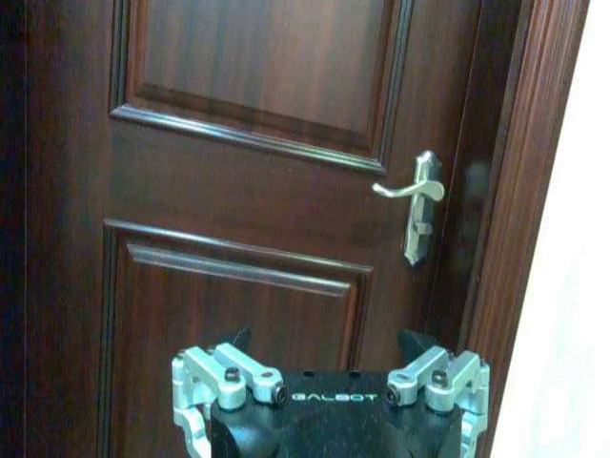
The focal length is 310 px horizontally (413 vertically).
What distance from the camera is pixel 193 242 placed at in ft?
1.735

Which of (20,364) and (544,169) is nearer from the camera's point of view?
(544,169)

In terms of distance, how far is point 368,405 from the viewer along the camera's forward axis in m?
0.136

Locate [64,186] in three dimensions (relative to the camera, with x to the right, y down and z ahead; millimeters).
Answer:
(-395, -56, 499)

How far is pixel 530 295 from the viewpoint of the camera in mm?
486

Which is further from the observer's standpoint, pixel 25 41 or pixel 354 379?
pixel 25 41

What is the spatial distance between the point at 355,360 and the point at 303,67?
1.323 feet

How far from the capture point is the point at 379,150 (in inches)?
21.01

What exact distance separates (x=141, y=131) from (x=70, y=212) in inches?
6.14

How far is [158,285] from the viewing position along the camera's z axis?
534 mm

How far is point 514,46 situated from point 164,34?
0.521 meters

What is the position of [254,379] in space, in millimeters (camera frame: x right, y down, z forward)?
(-26, 52, 146)

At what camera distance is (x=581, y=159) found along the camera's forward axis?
464mm

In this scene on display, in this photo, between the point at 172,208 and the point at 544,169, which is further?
the point at 172,208

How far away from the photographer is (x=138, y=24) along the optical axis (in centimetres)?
47.7

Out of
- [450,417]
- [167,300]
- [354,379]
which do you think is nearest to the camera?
[450,417]

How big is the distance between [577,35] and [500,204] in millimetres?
189

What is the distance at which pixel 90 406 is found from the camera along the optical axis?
21.95 inches

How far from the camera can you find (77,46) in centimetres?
47.3

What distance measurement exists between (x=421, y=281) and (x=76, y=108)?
2.022 feet

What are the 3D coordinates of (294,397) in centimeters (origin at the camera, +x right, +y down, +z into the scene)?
(-0.7, 5.8, 14.6)

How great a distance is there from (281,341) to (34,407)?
1.448ft

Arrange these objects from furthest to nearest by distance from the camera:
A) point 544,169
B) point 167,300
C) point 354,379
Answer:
point 167,300
point 544,169
point 354,379
